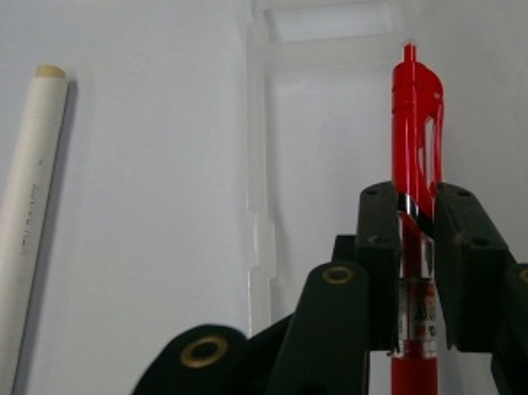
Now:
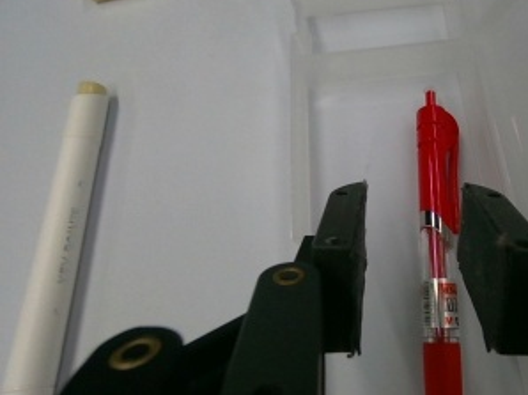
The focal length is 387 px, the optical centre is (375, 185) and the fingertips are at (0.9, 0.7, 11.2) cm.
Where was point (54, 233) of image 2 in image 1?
[16, 208]
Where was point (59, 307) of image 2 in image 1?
[22, 277]
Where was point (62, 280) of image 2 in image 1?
[25, 252]
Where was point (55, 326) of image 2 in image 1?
[19, 294]
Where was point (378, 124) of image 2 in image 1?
[330, 110]
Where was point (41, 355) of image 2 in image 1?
[6, 319]
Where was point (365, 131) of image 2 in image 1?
[318, 117]
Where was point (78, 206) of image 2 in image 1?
[40, 183]
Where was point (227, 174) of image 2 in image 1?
[187, 155]
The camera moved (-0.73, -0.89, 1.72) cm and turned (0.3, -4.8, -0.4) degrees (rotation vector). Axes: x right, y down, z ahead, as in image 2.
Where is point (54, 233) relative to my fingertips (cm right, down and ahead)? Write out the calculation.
In image 1: (16, 208)
Lens distortion: small
Corrected for the turn = (16, 208) rotated by (-0.3, 4.8, 0.4) degrees = (72, 206)
Parallax in y = 206 - 233 = -27 px
Pixels from centre = 206 - 185 = 21 px
Depth = (focal length · move down - pixels from centre · move ahead) / parallax = (387 · (-0.89) - 21 · 1.72) / (-27) = (-344.43 - 36.12) / (-27) = -380.55 / (-27) = 14.1 cm
Right of the camera = (x - centre x) · depth / focal length = (54 - 375) · 14.1 / 387 = -11.7 cm
Down from the camera = (y - centre y) · depth / focal length = (233 - 185) · 14.1 / 387 = 1.7 cm
Offset = (right, down, depth) - fingertips = (-11.7, 1.7, 14.1) - (0.9, 0.7, 11.2) = (-12.6, 1.0, 2.9) cm
Is that point where the fingertips would close? no
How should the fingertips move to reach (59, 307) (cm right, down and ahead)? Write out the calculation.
In image 1: (22, 277)
Lens distortion: small
Corrected for the turn = (22, 277) rotated by (-0.3, 4.8, 0.4) degrees = (76, 271)
Parallax in y = 271 - 307 = -36 px
Pixels from centre = 271 - 185 = 86 px
Depth = (focal length · move down - pixels from centre · move ahead) / parallax = (387 · (-0.89) - 86 · 1.72) / (-36) = (-344.43 - 147.92) / (-36) = -492.35 / (-36) = 13.7 cm
Right of the camera = (x - centre x) · depth / focal length = (59 - 375) · 13.7 / 387 = -11.2 cm
Down from the camera = (y - centre y) · depth / focal length = (307 - 185) · 13.7 / 387 = 4.3 cm
Offset = (right, down, depth) - fingertips = (-11.2, 4.3, 13.7) - (0.9, 0.7, 11.2) = (-12.1, 3.6, 2.5) cm
Is that point where the fingertips would close? no
